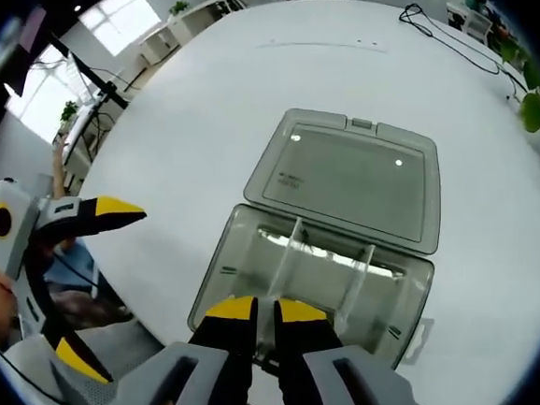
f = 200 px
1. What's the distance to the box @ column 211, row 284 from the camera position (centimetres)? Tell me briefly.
Roughly 14.4 cm.
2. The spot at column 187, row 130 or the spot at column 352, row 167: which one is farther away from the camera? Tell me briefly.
Probably the spot at column 187, row 130.
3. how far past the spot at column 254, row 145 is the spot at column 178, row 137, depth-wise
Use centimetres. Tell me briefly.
5.9 cm farther.
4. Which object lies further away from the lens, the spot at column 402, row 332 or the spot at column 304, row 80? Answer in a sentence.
The spot at column 304, row 80 is the more distant one.
